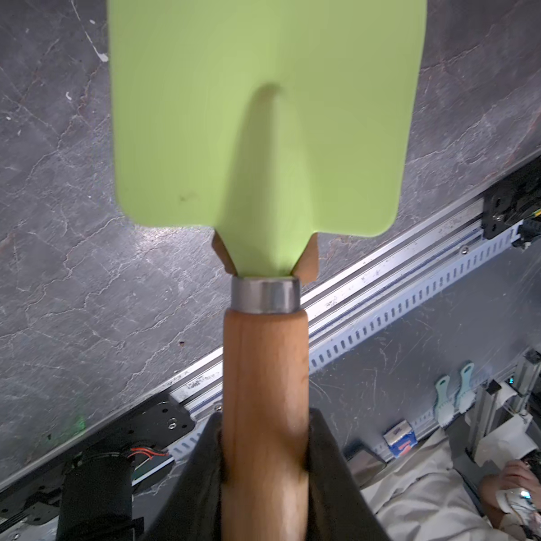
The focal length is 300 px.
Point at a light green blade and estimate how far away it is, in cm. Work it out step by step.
Pixel: (264, 94)
Edge pixels: (113, 137), (406, 137)
Apparent size = 406 - 113 = 293 px
Real size: about 7.1 cm
Depth = focal length * real size / apparent size = 300 * 7.1 / 293 = 7.3 cm
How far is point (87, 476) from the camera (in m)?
0.297
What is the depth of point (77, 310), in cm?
23.5
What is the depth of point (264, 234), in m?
0.073
